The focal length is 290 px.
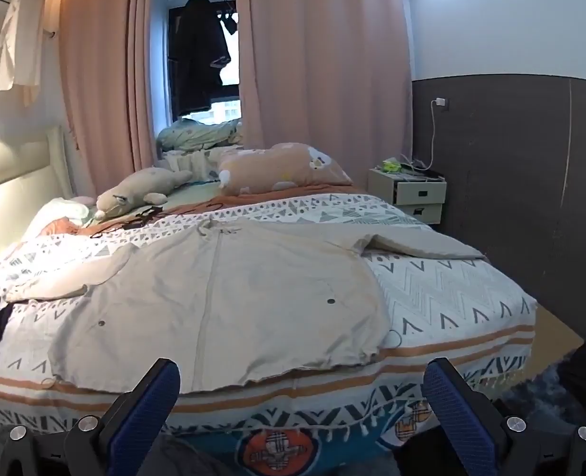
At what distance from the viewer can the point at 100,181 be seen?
173.3 centimetres

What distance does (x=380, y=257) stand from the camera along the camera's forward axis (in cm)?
67.0

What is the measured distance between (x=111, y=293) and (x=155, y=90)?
6.260 ft

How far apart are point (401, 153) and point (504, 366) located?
185.5 centimetres

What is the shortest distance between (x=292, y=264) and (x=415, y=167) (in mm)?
1531

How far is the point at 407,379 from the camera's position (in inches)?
16.62

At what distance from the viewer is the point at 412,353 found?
1.367ft

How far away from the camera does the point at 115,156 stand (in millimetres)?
1721

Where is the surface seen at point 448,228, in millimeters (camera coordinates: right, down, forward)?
(1075, -93, 1843)

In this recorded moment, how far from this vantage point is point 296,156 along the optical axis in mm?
1449

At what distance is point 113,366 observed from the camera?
380 millimetres

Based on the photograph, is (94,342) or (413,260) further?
(413,260)

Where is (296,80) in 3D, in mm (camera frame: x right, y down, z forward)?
(17, -1074, 1779)

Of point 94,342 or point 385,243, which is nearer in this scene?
point 94,342

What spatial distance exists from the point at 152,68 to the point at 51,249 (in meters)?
1.447

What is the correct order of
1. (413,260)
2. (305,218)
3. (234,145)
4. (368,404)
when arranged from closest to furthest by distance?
(368,404) → (413,260) → (305,218) → (234,145)

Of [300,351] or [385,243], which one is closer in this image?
[300,351]

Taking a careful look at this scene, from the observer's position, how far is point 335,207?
1.114 metres

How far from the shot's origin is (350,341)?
400mm

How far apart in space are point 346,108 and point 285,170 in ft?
2.782

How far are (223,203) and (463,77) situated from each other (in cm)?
164.5

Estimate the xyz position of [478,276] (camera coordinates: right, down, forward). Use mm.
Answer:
(430, 76, 578)

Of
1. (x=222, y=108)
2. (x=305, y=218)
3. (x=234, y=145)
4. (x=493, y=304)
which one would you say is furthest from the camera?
(x=222, y=108)
